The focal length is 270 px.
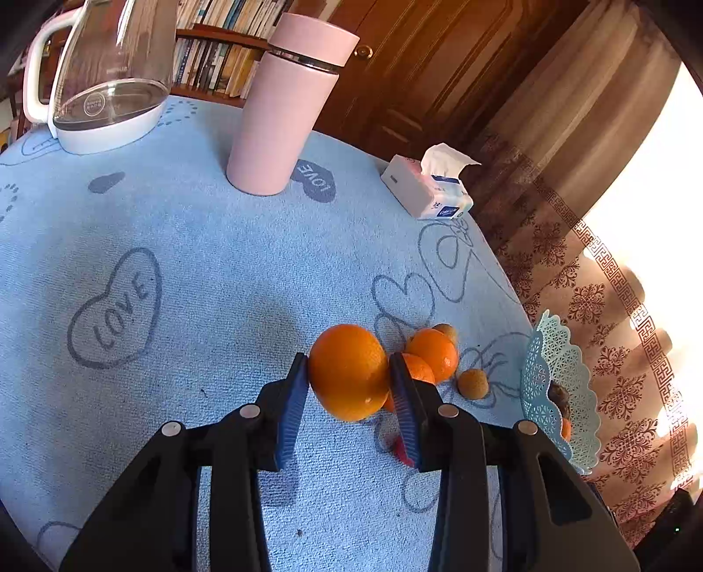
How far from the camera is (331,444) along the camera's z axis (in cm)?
13.6

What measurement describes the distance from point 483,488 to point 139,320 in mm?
168

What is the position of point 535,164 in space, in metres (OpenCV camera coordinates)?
(0.614, -0.413, 0.662)

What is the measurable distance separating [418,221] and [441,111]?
0.98 meters

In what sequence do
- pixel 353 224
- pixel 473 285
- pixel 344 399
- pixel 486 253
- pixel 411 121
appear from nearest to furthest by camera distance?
pixel 344 399
pixel 353 224
pixel 473 285
pixel 486 253
pixel 411 121

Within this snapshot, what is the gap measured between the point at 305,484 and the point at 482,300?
0.927ft

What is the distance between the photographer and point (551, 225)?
72.0 centimetres

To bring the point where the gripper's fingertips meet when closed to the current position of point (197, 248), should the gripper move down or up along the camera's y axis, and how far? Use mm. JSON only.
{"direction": "up", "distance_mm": 63}

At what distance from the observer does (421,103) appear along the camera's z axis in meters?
0.94

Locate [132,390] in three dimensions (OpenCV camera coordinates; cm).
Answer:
(-11.0, 5.0, 9.7)

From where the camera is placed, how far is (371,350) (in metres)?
0.11

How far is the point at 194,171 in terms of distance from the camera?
200mm

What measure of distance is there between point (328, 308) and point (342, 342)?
3.22 inches

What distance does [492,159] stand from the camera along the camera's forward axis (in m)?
0.79

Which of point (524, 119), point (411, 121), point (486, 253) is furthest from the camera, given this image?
point (411, 121)

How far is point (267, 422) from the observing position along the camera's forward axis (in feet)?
0.23

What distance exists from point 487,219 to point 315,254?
0.84 m

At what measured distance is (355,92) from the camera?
3.026 feet

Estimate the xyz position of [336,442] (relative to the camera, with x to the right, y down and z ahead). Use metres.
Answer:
(-0.007, 0.087, 0.138)

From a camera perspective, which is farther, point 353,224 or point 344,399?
point 353,224

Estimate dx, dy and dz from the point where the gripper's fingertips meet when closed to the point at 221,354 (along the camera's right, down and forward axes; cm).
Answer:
(-7.1, 0.1, 0.5)

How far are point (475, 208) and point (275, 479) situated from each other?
0.98m

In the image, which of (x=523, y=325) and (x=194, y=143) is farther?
(x=523, y=325)

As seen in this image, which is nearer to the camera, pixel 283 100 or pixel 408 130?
pixel 283 100

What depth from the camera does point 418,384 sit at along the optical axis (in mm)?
90

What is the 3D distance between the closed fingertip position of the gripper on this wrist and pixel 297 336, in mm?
49

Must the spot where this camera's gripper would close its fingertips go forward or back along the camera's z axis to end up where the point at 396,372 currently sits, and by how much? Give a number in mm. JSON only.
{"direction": "back", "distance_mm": 28}
